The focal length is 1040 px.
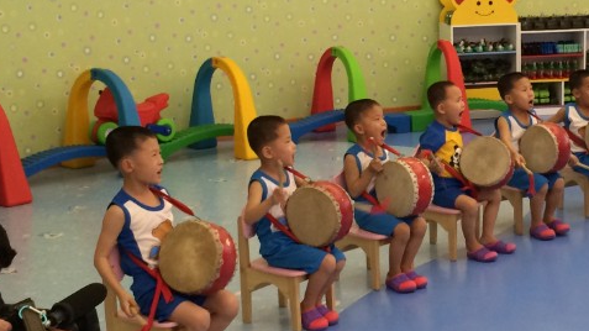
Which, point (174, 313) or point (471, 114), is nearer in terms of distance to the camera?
point (174, 313)

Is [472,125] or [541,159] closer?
[541,159]

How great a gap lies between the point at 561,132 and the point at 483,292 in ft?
4.45

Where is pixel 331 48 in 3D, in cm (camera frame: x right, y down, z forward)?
(36, -111, 1000)

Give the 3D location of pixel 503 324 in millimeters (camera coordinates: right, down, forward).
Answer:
(969, 740, 4739)

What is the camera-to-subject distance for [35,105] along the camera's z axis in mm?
9376

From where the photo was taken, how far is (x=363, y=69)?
10753mm

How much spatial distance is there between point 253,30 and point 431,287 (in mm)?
5347

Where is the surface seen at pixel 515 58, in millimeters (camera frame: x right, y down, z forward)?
(2331, -1137, 10816)

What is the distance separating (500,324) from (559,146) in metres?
1.68

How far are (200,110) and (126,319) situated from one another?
574 cm

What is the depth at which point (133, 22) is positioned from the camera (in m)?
9.74

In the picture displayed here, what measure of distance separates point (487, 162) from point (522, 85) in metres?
0.71

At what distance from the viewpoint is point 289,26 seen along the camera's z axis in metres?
10.4

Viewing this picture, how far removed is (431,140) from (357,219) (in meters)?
0.81

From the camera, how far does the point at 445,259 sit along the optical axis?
591 cm

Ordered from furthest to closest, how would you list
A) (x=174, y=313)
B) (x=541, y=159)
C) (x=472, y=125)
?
(x=472, y=125) > (x=541, y=159) > (x=174, y=313)

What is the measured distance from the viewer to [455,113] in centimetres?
582

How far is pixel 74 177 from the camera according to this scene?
8964 mm

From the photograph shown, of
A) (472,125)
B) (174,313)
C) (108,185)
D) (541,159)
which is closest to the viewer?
(174,313)

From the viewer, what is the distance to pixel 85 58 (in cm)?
956

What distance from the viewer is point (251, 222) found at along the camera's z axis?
4.83 meters

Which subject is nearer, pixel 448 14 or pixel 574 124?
pixel 574 124
